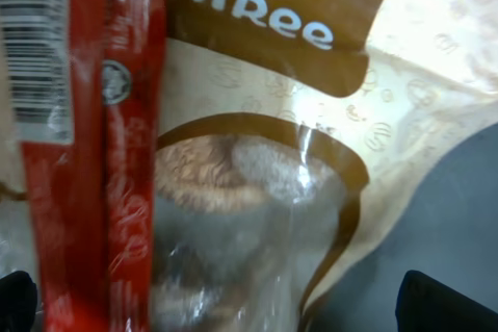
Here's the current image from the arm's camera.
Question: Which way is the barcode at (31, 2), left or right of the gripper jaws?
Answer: Left.

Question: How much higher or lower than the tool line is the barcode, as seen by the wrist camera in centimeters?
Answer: 7.3 cm up.

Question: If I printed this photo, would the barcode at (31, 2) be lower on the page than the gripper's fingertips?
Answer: No.

